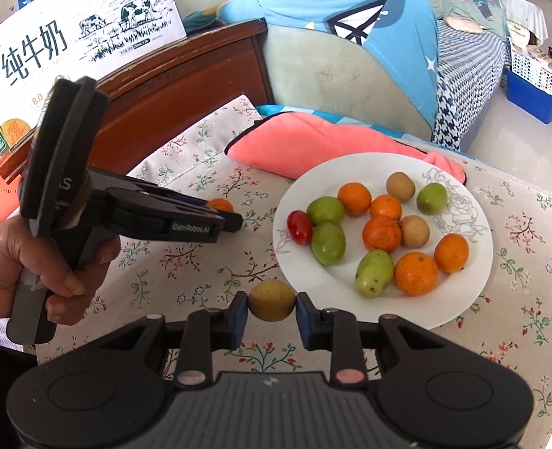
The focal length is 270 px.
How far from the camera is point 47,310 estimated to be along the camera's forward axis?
119mm

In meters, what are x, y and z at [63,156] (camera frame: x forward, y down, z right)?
(0.084, -0.030, -0.089)

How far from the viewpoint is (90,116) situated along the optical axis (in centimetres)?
9.3

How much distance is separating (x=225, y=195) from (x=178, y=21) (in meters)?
0.339

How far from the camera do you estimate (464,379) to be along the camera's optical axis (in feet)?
0.149

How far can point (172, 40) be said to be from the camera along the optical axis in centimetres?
35.9

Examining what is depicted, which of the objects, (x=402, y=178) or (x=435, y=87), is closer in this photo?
(x=402, y=178)

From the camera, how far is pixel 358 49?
319mm

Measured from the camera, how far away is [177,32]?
1.169ft

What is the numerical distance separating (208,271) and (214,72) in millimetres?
342

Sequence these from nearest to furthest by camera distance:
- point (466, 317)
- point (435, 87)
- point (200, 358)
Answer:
point (200, 358) < point (466, 317) < point (435, 87)

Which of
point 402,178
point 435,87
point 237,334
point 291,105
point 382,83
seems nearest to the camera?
point 237,334

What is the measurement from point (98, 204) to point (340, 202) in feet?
0.613

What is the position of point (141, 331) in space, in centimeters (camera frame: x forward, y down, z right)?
(7.7, 3.5, -4.5)

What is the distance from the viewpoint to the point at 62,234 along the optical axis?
124 millimetres

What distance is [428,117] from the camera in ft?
1.080

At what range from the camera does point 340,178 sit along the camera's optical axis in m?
0.281

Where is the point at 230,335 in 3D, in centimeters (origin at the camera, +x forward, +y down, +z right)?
(8.9, 3.9, -1.6)

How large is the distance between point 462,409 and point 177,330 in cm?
8.8

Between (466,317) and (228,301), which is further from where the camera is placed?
(228,301)

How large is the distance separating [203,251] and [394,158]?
23.2 cm

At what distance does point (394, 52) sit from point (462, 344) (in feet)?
1.136

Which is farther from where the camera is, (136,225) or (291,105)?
(291,105)
